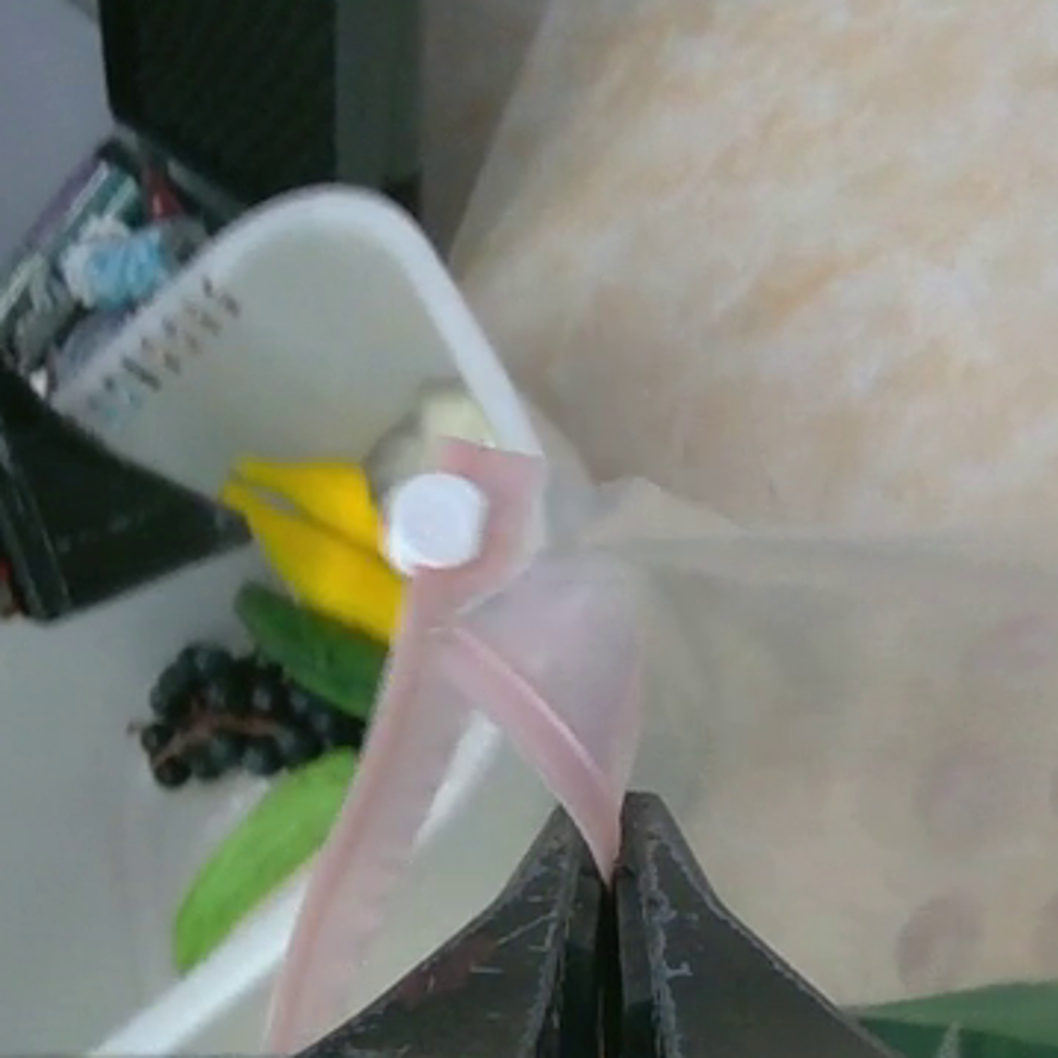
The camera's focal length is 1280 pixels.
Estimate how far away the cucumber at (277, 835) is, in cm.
54.0
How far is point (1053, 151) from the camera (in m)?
0.489
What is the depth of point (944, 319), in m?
0.487
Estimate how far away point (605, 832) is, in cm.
12.8
